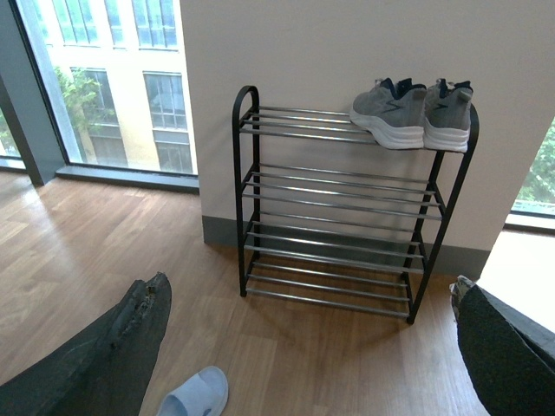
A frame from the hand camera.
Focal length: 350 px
What's the as-the-crow-flies distance from the surface at (x=425, y=165) to the surface at (x=425, y=385) in cm? Reply in plain English.
approx 51.1cm

What distance is the surface at (x=425, y=385) from the camera at in cm? Reply in plain English.
It's roughly 75.4cm from the lens.

Need to know how much deeper the surface at (x=81, y=164) is than the surface at (x=425, y=165). Answer in cm. Reply in plain English.
Just about 73.6cm.

